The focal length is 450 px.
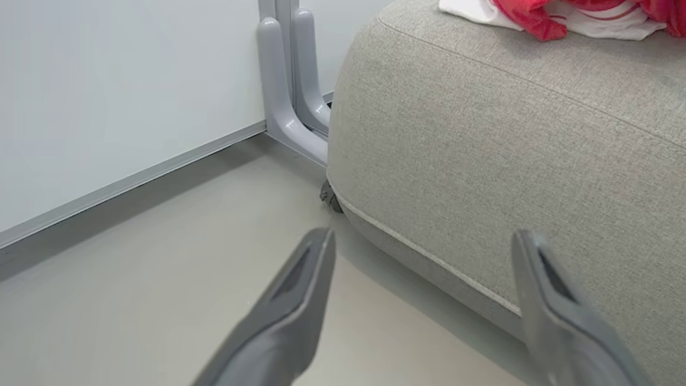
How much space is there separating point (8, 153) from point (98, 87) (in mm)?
115

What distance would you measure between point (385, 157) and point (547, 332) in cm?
38.6

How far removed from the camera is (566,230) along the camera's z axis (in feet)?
1.136

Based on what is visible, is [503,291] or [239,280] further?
[239,280]

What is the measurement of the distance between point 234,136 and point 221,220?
0.138m

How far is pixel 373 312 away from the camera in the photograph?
1.831 feet

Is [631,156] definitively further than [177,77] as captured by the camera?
No

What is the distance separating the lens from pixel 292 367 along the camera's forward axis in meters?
0.078

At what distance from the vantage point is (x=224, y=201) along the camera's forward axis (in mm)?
706

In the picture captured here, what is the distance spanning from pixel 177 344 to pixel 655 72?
553mm

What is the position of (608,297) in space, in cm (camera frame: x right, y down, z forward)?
(22.6, 8.9, 34.3)

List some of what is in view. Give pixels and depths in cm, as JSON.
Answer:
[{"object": "seat", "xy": [645, 180], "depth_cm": 30.2}, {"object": "grey stand post", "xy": [295, 41], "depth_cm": 71.5}]

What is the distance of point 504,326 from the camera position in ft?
1.524

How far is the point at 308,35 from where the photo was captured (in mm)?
729

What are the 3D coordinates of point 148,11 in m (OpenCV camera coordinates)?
(-0.221, -0.208, 0.547)

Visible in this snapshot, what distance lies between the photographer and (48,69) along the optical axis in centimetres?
50.3

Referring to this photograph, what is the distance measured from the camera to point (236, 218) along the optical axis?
0.679 m

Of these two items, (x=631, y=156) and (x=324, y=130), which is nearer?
(x=631, y=156)
